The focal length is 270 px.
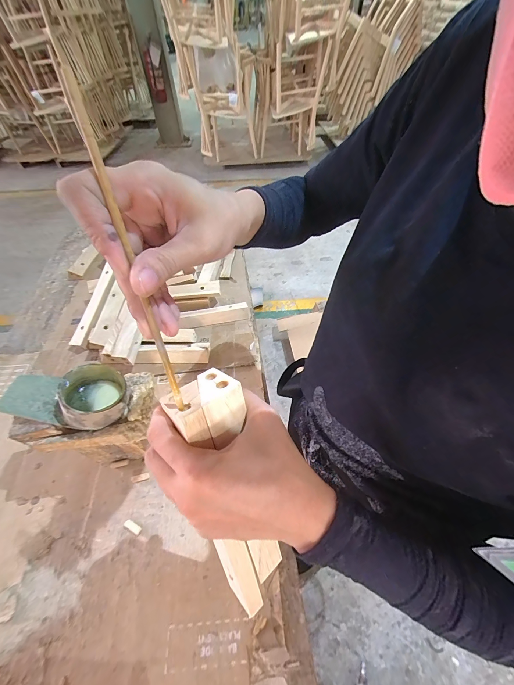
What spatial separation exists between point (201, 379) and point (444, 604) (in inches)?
9.14

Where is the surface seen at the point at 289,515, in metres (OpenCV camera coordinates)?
(0.022, 0.114, 0.178)

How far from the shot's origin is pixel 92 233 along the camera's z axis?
0.143 m

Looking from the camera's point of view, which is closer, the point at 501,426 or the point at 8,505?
the point at 501,426

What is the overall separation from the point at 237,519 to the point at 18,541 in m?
0.497

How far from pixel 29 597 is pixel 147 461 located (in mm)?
431

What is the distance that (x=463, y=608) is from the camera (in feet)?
0.609

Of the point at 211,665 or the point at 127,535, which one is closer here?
the point at 211,665

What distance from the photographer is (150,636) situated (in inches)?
14.44

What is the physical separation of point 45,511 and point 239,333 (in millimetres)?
497

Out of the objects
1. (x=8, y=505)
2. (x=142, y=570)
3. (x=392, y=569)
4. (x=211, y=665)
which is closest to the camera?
(x=392, y=569)

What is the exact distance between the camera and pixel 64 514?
45.7cm

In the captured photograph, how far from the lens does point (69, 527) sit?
0.446 metres

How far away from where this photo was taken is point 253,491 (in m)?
0.175

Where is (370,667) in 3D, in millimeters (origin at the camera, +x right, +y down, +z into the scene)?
(366, 1044, 865)

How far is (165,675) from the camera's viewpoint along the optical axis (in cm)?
34.5

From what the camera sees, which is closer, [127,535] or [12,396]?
[12,396]

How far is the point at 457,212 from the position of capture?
6.83 inches

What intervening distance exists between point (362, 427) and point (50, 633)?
0.517m

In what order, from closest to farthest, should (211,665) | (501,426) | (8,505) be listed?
1. (501,426)
2. (211,665)
3. (8,505)

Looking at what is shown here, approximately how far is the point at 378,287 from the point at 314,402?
17.7 cm

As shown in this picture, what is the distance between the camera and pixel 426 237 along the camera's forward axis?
186mm

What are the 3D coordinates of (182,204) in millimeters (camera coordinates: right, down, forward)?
(-47, -88, 172)
